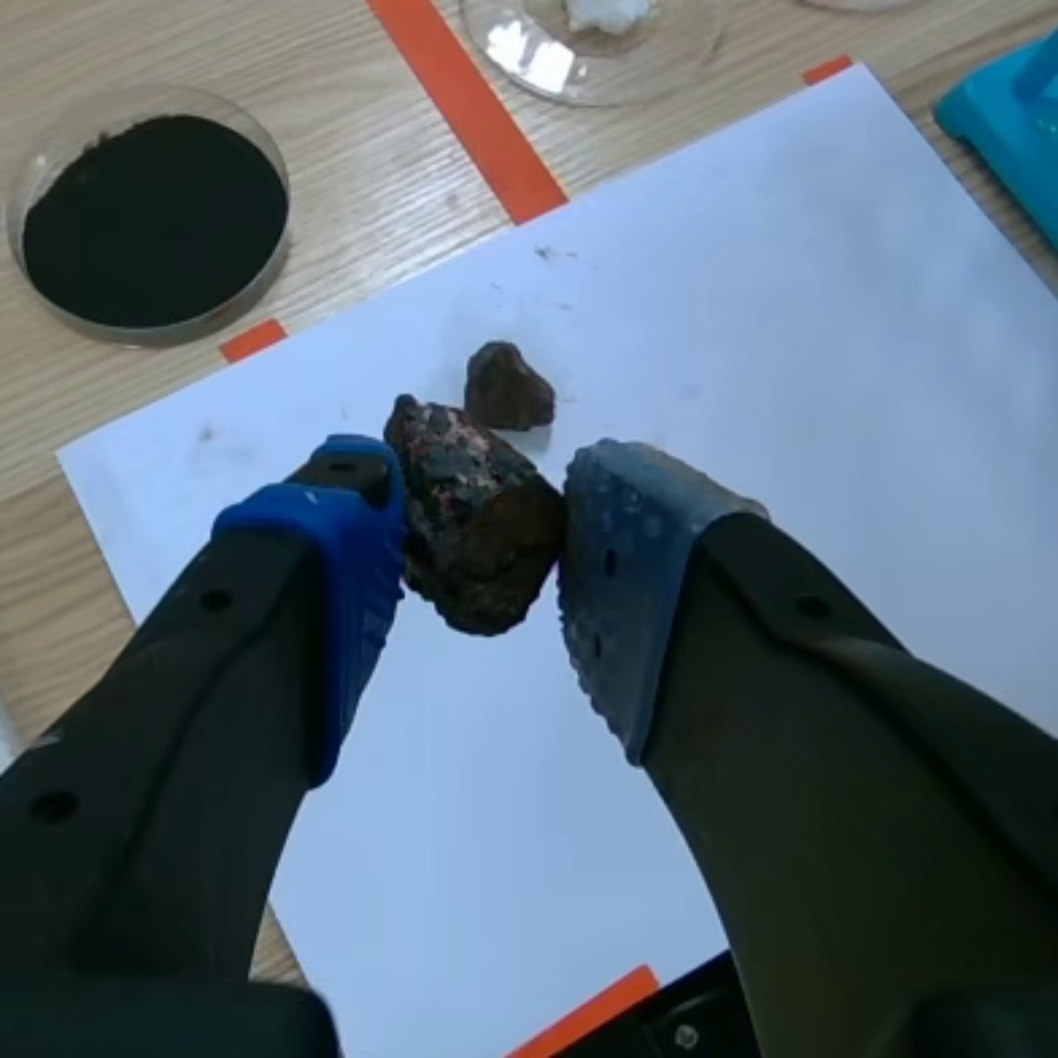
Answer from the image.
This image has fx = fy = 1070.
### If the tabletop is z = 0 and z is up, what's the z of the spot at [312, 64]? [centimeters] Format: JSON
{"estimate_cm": 0.0}

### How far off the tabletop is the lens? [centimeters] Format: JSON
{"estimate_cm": 28.9}

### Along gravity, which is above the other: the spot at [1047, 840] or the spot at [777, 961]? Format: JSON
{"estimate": "spot at [1047, 840]"}

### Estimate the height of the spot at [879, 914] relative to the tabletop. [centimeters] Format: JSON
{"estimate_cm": 19.9}

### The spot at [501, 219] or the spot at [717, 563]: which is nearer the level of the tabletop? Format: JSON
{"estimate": "spot at [501, 219]"}

